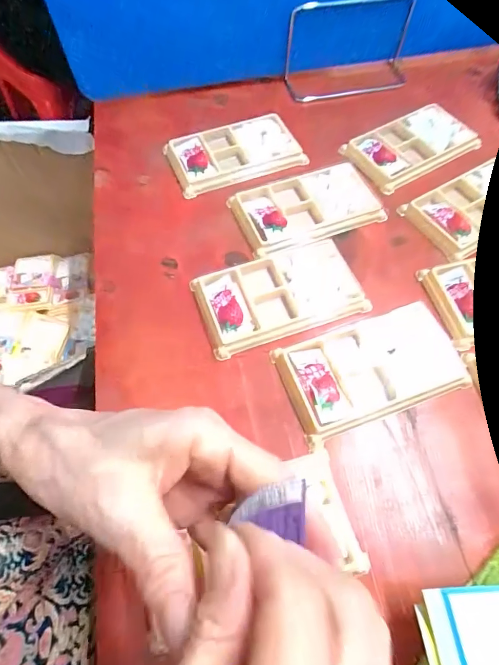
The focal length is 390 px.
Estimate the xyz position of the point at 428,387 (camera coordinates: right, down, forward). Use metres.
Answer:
(0.135, 0.042, 0.291)

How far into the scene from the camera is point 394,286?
35.0 centimetres

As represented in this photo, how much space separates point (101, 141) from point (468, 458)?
0.47m

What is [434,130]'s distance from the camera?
1.414ft

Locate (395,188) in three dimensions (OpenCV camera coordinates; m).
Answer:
(0.152, -0.151, 0.402)

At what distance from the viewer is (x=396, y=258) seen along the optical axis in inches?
14.28

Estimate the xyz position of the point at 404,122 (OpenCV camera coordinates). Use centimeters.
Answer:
(17.8, -24.0, 44.0)

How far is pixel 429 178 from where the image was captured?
0.41 metres

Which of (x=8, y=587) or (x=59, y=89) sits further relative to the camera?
(x=59, y=89)

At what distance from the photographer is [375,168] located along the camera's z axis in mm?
399

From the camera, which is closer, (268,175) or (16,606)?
(16,606)

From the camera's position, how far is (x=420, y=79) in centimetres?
49.6

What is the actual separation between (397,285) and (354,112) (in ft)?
0.90

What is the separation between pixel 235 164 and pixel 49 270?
1.578ft

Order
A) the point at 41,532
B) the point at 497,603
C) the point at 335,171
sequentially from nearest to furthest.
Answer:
the point at 497,603 → the point at 41,532 → the point at 335,171

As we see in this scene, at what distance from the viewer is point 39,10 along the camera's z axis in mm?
768

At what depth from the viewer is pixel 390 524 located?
0.26m

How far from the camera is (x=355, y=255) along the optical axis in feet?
1.18

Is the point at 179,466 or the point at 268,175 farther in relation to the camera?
the point at 268,175

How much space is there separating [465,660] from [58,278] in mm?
750

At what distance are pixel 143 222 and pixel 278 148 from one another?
16.5 centimetres

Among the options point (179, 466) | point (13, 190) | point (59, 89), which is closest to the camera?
point (179, 466)

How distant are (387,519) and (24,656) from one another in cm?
23.4
